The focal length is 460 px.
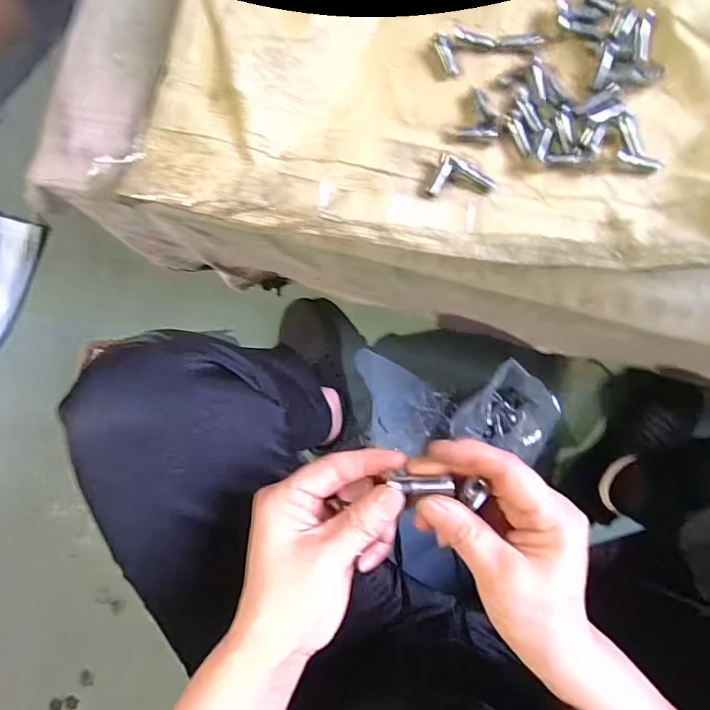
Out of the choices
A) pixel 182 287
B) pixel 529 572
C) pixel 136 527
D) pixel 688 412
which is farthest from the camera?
pixel 182 287

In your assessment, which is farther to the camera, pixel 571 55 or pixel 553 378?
pixel 553 378

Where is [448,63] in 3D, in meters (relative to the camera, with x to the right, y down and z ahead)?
(0.083, -0.259, 0.405)

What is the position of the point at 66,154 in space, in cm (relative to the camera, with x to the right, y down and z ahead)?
(-27.7, -19.3, 43.9)

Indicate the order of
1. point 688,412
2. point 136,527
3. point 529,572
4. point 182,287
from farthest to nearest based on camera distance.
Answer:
point 182,287
point 688,412
point 136,527
point 529,572

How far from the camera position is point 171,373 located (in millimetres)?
279

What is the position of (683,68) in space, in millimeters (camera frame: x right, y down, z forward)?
(272, -237, 378)

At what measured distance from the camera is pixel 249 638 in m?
0.224

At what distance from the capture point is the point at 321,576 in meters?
0.229

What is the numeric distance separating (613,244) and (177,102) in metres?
0.387

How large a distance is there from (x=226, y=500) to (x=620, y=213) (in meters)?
0.372

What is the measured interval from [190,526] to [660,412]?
0.599 meters

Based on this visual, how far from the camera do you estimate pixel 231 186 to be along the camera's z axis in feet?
1.299

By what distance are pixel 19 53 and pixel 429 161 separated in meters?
0.830

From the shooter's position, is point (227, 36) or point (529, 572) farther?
point (227, 36)

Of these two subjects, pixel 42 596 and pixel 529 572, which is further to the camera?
pixel 42 596

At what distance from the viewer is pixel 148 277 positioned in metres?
0.761

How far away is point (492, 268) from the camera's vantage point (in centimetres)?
39.8

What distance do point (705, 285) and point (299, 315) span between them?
1.597ft

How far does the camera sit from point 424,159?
1.293 feet

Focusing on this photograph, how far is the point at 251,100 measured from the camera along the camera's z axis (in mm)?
391

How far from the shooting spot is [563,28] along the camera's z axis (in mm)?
400

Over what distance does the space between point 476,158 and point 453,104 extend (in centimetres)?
5.7
